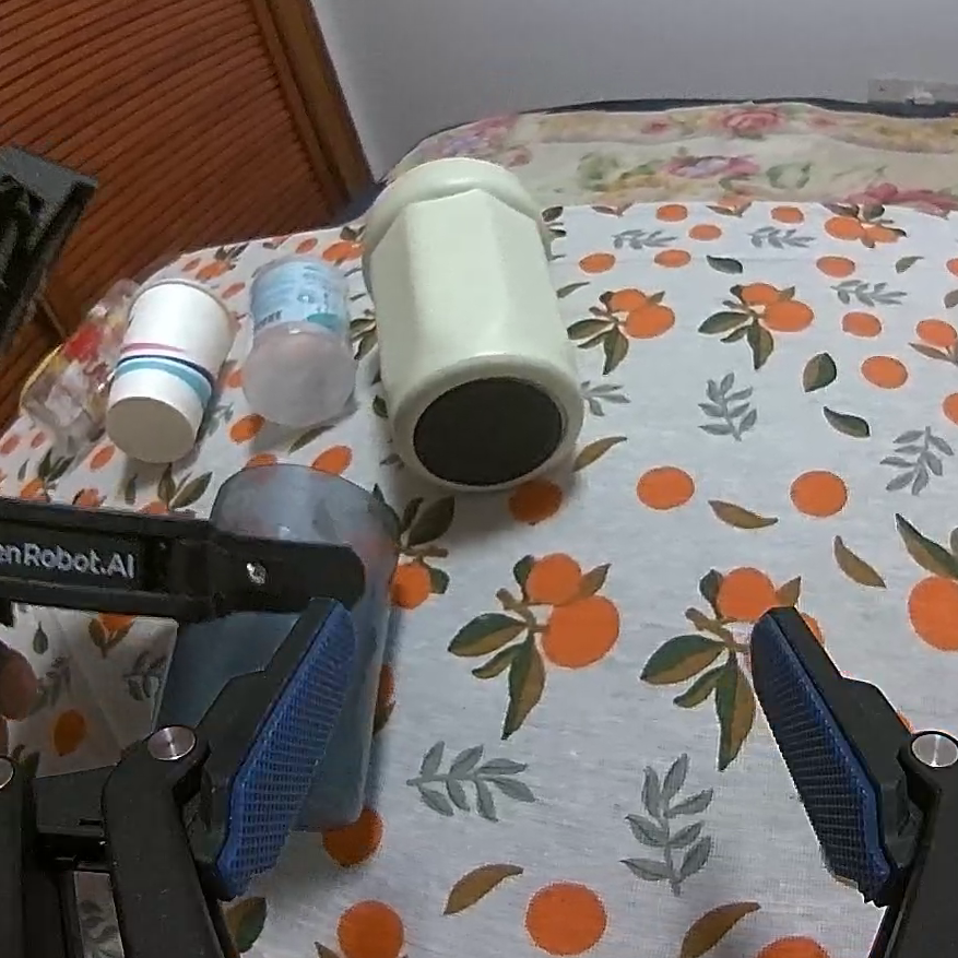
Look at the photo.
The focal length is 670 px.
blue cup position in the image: (307, 501)
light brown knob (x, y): no light brown knob in view
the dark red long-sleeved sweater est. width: not in frame
